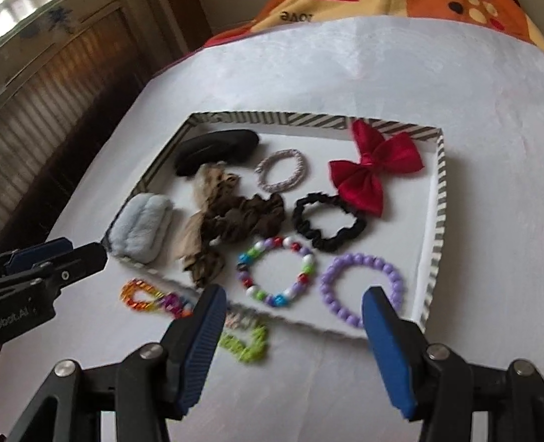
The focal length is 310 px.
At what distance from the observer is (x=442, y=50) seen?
325 millimetres

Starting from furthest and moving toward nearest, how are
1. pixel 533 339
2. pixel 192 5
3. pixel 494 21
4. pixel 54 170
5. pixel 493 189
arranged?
1. pixel 192 5
2. pixel 54 170
3. pixel 494 21
4. pixel 493 189
5. pixel 533 339

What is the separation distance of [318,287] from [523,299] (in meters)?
0.187

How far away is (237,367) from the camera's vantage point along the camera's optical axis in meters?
0.233

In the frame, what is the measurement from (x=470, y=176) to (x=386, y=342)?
26.9 cm

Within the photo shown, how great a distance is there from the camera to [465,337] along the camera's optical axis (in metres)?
0.195

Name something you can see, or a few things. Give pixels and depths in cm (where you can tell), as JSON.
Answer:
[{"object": "striped-rim tray", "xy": [439, 201], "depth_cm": 24.4}, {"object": "purple bead bracelet", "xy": [363, 287]}, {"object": "multicolour bead bracelet", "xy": [278, 272]}, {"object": "red bow", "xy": [373, 166], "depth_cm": 28.8}]

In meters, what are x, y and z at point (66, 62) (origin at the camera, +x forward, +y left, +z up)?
(0.455, 0.421, 0.312)

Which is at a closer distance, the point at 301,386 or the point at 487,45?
the point at 301,386

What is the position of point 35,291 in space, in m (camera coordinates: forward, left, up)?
(0.106, 0.108, -0.032)

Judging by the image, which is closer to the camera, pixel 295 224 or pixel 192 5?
pixel 295 224

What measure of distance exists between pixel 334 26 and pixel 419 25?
12.9 cm

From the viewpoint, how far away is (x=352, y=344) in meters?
0.221

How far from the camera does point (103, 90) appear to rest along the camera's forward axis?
0.565m

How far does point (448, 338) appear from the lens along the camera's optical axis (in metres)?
0.200

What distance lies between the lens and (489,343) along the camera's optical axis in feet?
0.609

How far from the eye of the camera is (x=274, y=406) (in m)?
0.208

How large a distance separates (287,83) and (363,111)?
113mm
